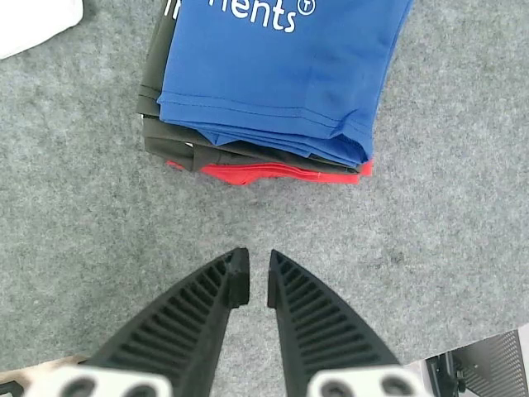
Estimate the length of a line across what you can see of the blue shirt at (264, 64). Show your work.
True size ≈ 14.1 cm
Opposite edges: (170, 49), (382, 83)
Size in the image = sqrt((382 - 170)^2 + (83 - 49)^2) = 215 px
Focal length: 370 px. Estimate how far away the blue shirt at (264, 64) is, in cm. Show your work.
Distance from the camera = focal length * true size / size in the image = 370 * 14.1 / 215 = 24.3 cm
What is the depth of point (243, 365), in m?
0.301
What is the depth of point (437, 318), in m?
0.348
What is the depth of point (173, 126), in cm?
24.0
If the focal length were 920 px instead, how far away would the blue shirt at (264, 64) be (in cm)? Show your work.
Distance from the camera = focal length * true size / size in the image = 920 * 14.1 / 215 = 60.3 cm
